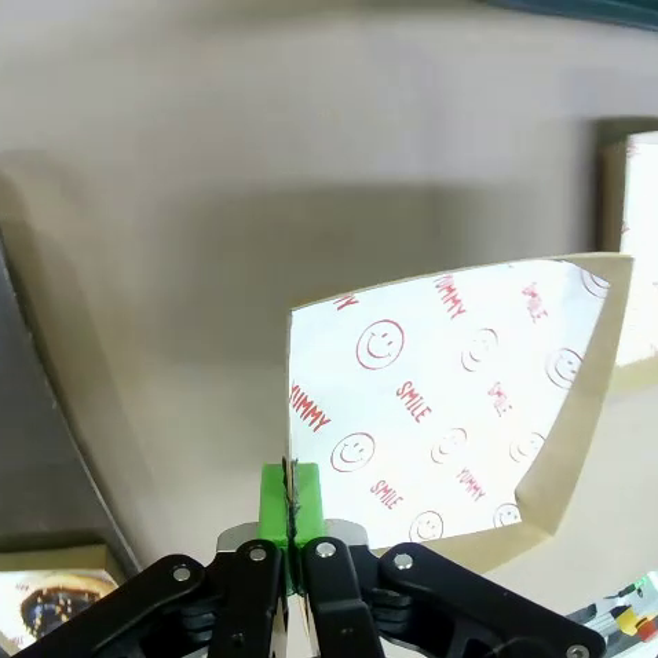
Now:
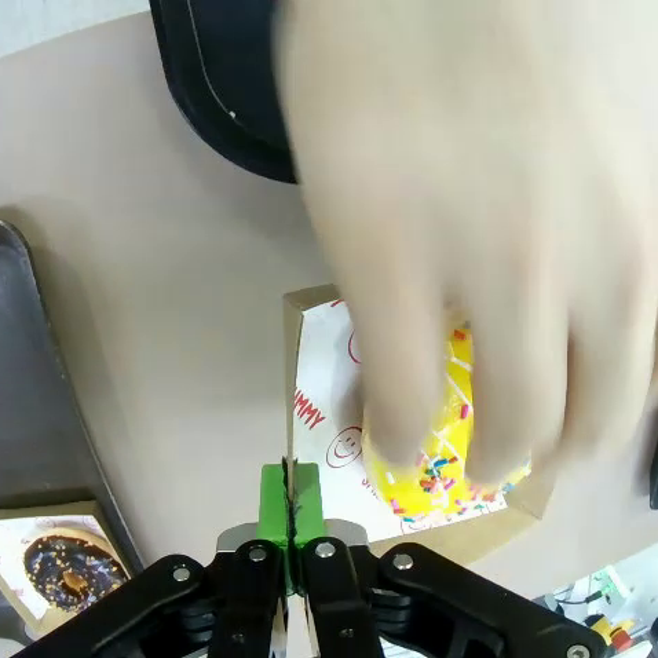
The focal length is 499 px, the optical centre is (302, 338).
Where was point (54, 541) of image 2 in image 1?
[57, 594]
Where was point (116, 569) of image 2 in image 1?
hidden
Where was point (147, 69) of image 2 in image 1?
out of view
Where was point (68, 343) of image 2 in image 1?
[59, 352]
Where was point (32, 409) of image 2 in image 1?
[16, 438]
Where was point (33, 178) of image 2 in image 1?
[4, 124]
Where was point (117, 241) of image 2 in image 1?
[125, 210]
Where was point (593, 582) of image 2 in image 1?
[628, 575]
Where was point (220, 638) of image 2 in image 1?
on the gripper
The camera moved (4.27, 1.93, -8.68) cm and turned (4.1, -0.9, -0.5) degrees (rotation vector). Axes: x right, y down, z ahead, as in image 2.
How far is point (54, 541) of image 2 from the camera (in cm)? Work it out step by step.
In image 1: (57, 594)
Lens distortion: too large to triangulate
Depth by eye ≈ 33.7 cm
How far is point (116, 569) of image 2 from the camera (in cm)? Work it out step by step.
In image 1: hidden, so can't triangulate
Depth by eye ≈ 34.5 cm
